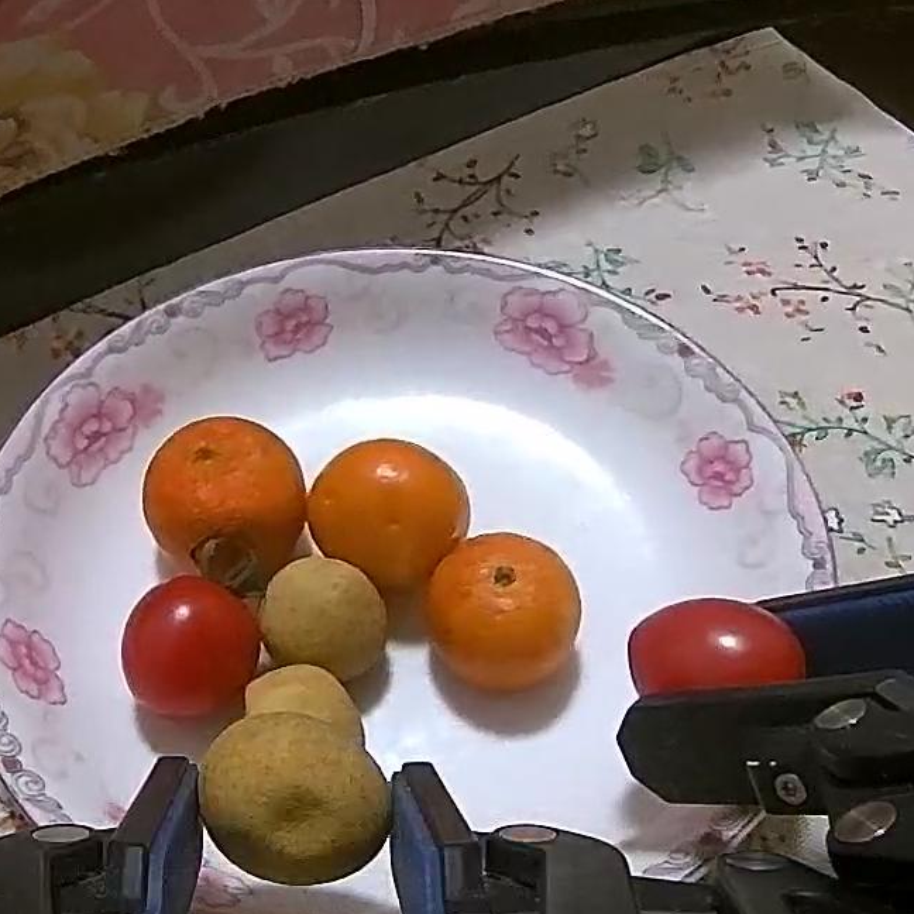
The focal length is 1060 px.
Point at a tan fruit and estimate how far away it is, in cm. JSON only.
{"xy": [289, 796], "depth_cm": 14.6}
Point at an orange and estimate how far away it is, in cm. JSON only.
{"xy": [501, 598], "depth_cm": 20.1}
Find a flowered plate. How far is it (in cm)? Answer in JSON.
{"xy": [594, 433], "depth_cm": 25.0}
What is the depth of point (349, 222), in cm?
30.7
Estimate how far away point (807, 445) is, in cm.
26.0
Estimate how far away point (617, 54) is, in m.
0.311
